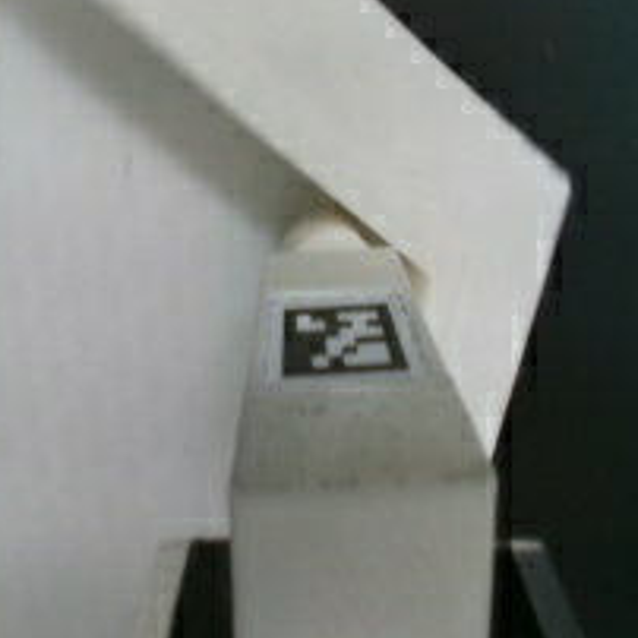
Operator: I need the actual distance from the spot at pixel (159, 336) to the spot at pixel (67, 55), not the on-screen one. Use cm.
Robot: ~4.8 cm
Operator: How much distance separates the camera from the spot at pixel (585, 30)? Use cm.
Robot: ~14.7 cm
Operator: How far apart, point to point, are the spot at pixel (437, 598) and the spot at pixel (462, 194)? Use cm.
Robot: ~6.9 cm
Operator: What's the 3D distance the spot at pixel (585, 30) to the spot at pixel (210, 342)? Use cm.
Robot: ~12.1 cm
